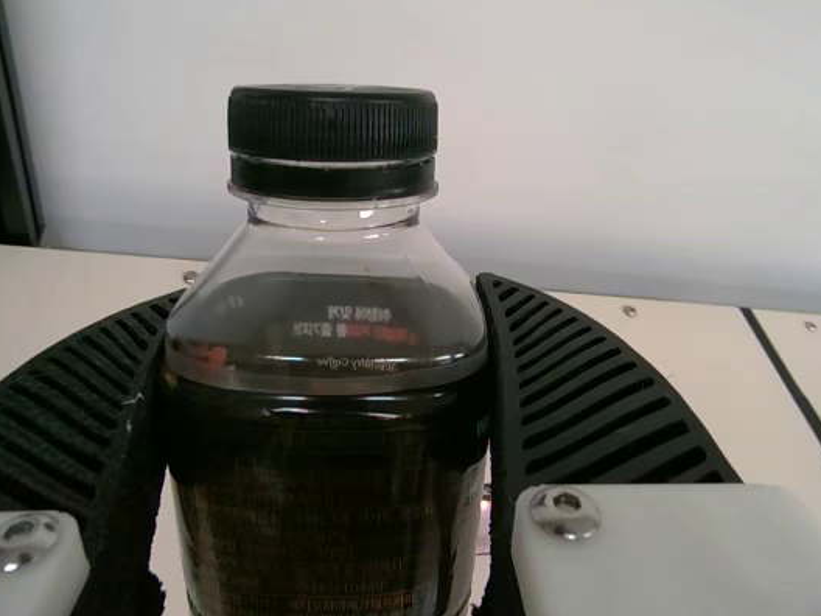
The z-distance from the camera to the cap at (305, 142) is 3.7 in.
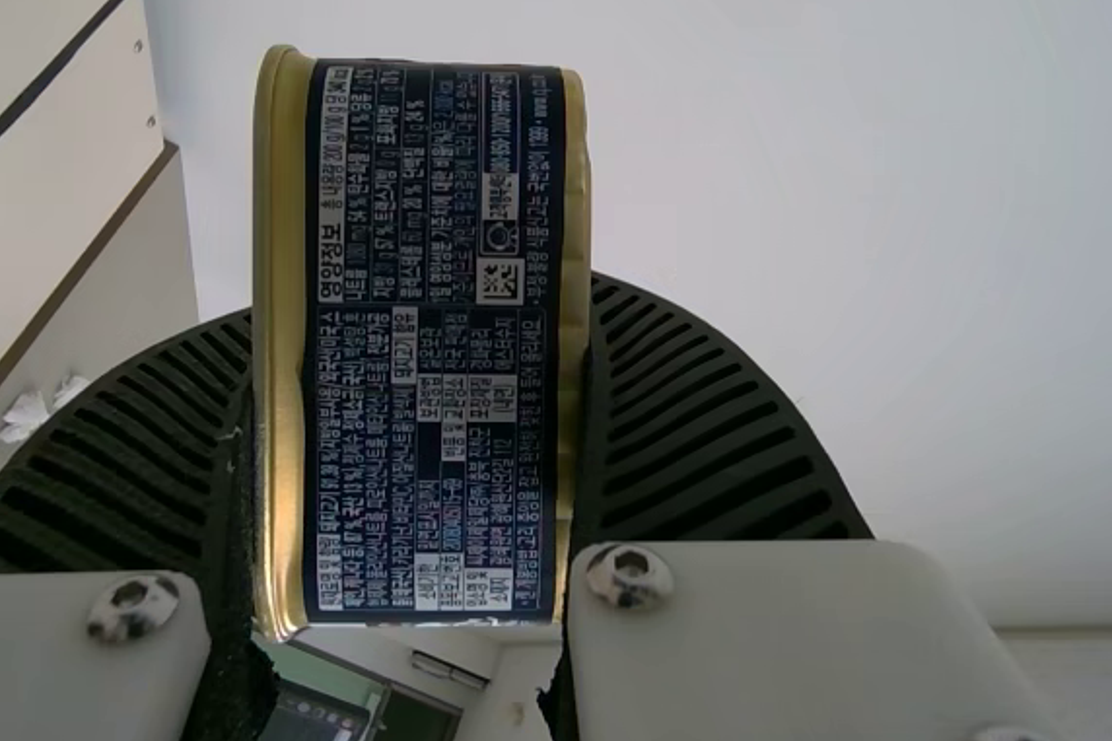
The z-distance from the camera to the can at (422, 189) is 4.1 in.
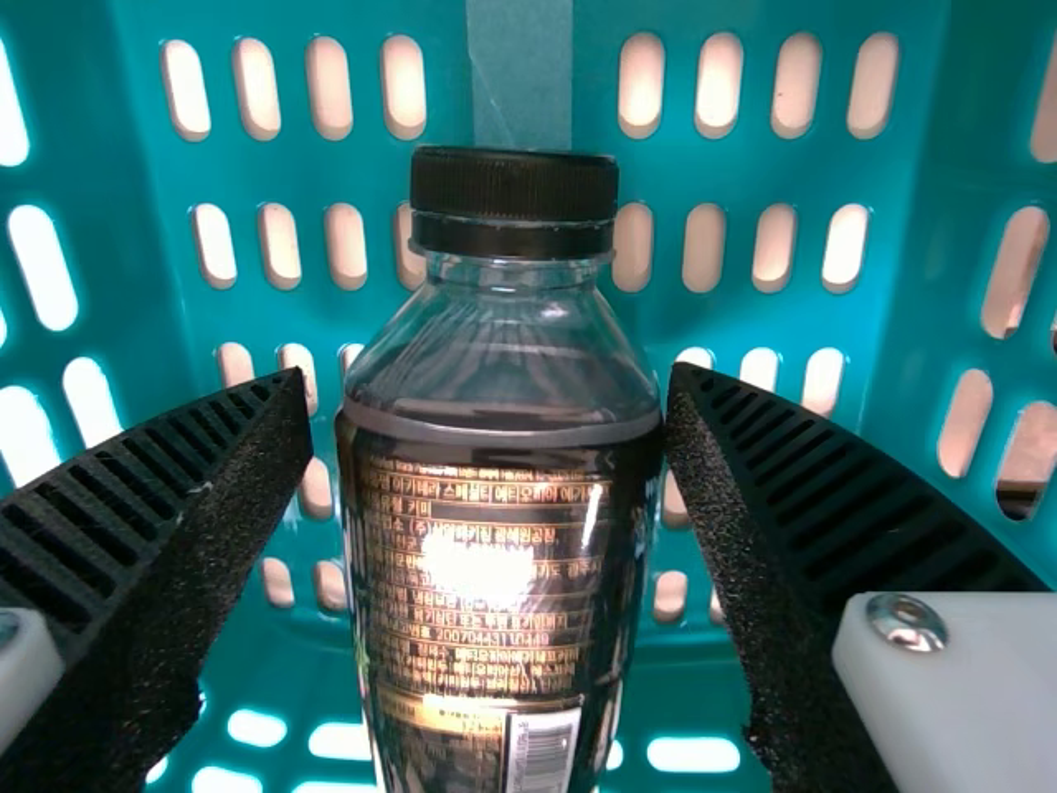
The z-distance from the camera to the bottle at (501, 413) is 4.1 in.
